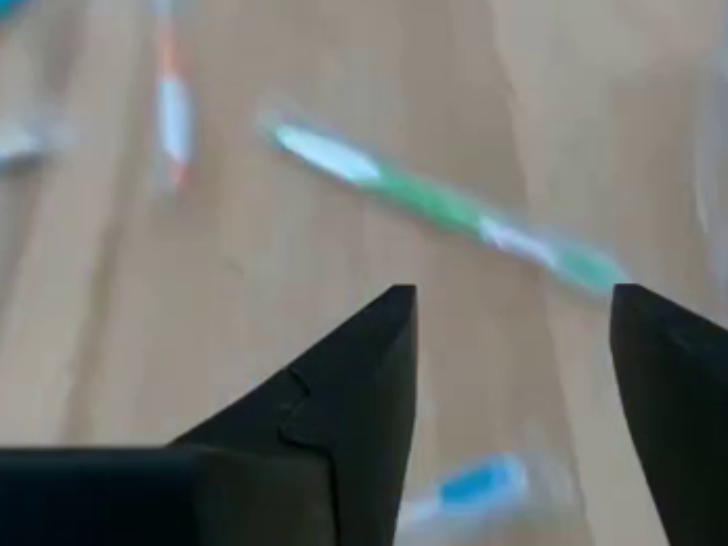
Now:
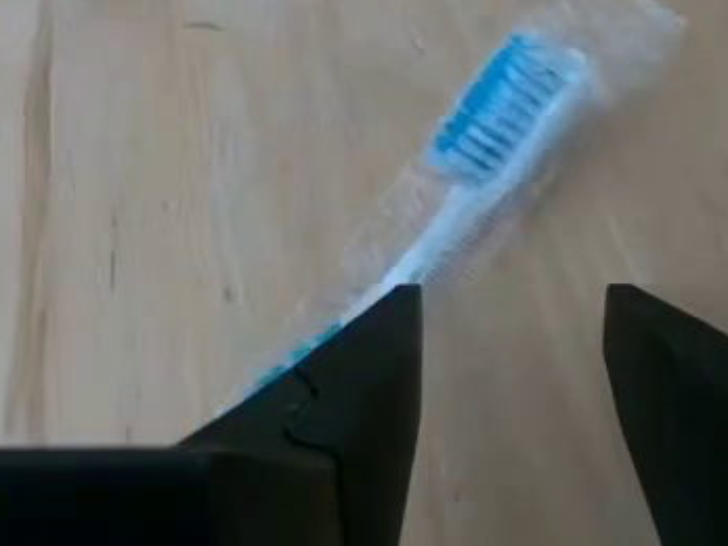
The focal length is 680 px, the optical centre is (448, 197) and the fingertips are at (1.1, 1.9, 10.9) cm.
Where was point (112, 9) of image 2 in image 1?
[173, 232]
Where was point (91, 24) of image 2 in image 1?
[152, 243]
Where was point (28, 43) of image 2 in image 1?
[105, 230]
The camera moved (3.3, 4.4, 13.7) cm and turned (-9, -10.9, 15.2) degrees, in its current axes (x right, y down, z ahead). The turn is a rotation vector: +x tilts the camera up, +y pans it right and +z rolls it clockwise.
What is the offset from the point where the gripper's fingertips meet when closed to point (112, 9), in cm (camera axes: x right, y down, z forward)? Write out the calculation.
Match in image 1: (173, 232)
Lens distortion: small
Without the rotation = (173, 232) rotated by (9, 10.9, -15.2) degrees = (317, 177)
Disparity in x = 317 - 112 = 205 px
Pixels from centre = 317 - 448 = -131 px
Depth = (focal length · move right - pixels from centre · move ahead) / disparity = (680 · 3.3 - (-131) · 13.7) / 205 = (2244 - (-1794.7)) / 205 = 4038.7 / 205 = 19.7 cm
Right of the camera = (x - centre x) · depth / focal length = (112 - 448) · 19.7 / 680 = -9.7 cm
Down from the camera = (y - centre y) · depth / focal length = (9 - 197) · 19.7 / 680 = -5.4 cm
Offset = (right, down, depth) - fingertips = (-9.7, -5.4, 19.7) - (1.1, 1.9, 10.9) = (-10.8, -7.3, 8.8) cm
Between the fingers? no
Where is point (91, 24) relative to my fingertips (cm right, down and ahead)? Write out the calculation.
Match in image 1: (152, 243)
Lens distortion: small
Without the rotation = (152, 243) rotated by (9, 10.9, -15.2) degrees = (303, 192)
Disparity in x = 303 - 91 = 212 px
Pixels from centre = 303 - 448 = -145 px
Depth = (focal length · move right - pixels from centre · move ahead) / disparity = (680 · 3.3 - (-145) · 13.7) / 212 = (2244 - (-1986.5)) / 212 = 4230.5 / 212 = 20.0 cm
Right of the camera = (x - centre x) · depth / focal length = (91 - 448) · 20.0 / 680 = -10.5 cm
Down from the camera = (y - centre y) · depth / focal length = (24 - 197) · 20.0 / 680 = -5.1 cm
Offset = (right, down, depth) - fingertips = (-10.5, -5.1, 20.0) - (1.1, 1.9, 10.9) = (-11.6, -7.0, 9.1) cm
Between the fingers? no
